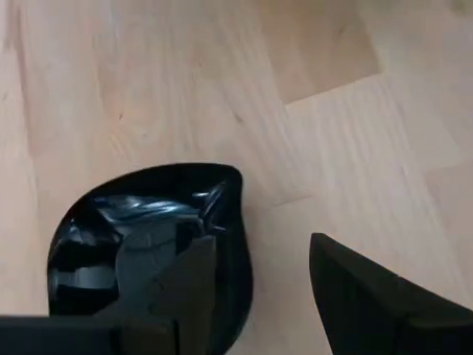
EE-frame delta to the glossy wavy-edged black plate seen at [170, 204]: Left 3 cm, up 0 cm, forward 3 cm.
